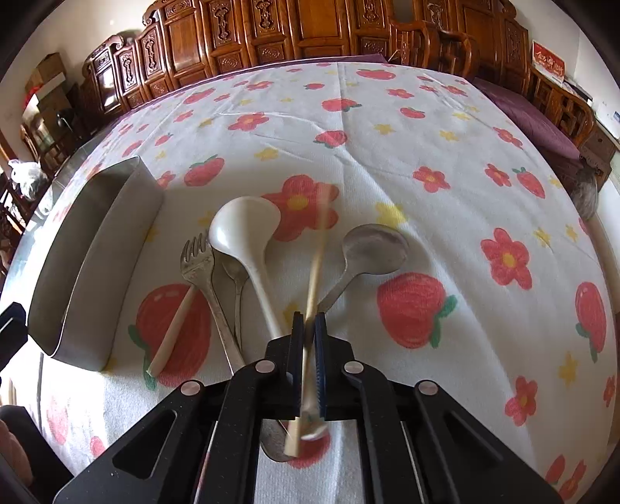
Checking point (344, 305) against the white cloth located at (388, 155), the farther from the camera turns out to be the white cloth located at (388, 155).
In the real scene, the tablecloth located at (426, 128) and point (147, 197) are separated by 12.6 inches, point to point.
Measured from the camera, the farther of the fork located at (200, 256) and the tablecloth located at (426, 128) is the tablecloth.
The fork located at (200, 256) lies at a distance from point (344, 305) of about 4.1 inches.
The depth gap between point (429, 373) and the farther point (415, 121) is 5.0 inches.
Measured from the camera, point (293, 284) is 6.0 inches away.
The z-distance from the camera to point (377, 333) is 5.2 inches.
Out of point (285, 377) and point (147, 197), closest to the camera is point (285, 377).
